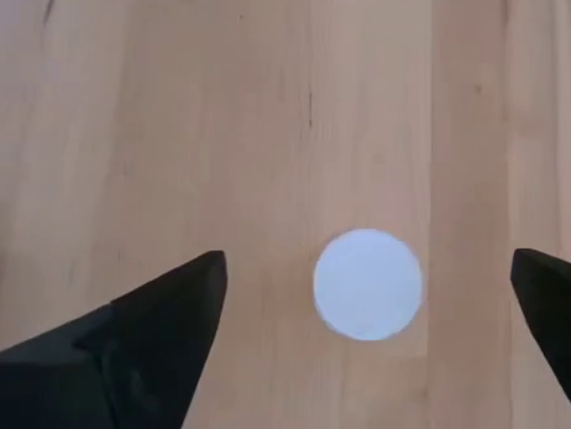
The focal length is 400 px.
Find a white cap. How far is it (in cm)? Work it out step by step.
Position in the image: (368, 282)
Opposite edges: (368, 229), (368, 340)
Span in the image = 340 - 229 = 111 px
Actual span ≈ 4.4 cm
Distance = focal length × actual span / span in the image = 400 × 4.4 / 111 = 15.9 cm
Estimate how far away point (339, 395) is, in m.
0.216
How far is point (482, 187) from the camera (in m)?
0.242
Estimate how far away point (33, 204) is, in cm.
22.4
